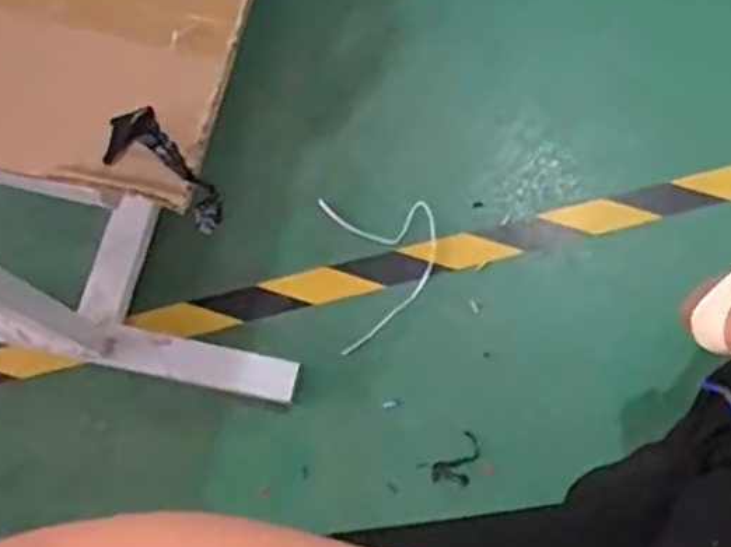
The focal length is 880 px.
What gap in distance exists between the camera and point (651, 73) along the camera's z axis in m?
1.042

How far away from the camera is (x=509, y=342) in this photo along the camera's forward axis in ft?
3.364

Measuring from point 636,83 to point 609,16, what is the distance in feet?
0.285

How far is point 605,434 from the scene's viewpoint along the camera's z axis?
3.358 feet

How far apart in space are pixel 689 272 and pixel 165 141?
760mm

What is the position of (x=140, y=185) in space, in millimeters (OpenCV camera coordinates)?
(-111, -44, 440)

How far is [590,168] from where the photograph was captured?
1.058m

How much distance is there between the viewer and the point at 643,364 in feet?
3.343

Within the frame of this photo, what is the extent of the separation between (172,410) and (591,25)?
656mm

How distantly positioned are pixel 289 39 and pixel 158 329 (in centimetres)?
36.3

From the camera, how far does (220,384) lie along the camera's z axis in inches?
39.16

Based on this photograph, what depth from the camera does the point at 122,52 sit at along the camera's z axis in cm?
52.7

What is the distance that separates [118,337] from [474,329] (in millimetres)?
403

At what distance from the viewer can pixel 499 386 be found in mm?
1013

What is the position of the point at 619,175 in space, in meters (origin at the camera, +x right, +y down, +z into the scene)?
(0.308, -0.119, 1.060)

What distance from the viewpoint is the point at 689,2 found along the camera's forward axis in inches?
39.81

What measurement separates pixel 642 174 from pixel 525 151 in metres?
0.147

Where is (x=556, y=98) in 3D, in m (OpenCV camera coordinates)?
(0.230, -0.210, 1.050)
